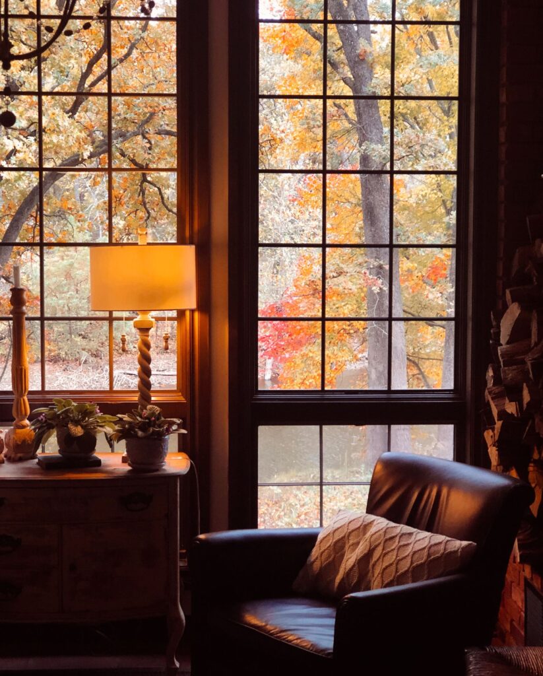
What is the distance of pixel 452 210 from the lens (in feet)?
12.0

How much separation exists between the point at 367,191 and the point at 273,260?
564 mm

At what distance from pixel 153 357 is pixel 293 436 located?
79 centimetres

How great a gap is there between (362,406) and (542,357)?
103 cm

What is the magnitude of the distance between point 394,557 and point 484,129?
80.4 inches

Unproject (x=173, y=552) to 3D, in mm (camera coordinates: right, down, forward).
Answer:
(-403, 886, 3107)

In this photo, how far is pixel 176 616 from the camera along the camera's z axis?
310 centimetres

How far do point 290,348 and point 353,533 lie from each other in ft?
3.63

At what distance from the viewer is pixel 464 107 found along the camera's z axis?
142 inches

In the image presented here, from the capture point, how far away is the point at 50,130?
3.59 m

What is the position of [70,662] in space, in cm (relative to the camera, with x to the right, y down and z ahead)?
(-89, 145, 336)

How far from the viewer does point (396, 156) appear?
3.63 meters

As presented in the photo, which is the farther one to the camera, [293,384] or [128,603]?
[293,384]

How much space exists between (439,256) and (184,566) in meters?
1.94

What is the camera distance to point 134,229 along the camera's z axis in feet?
12.0

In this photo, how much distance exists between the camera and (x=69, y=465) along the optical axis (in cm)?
314

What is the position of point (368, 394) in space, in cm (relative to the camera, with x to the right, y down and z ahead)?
(47, 28, 368)

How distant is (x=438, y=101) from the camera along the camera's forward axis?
11.9 feet

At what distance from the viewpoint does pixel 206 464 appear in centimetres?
369
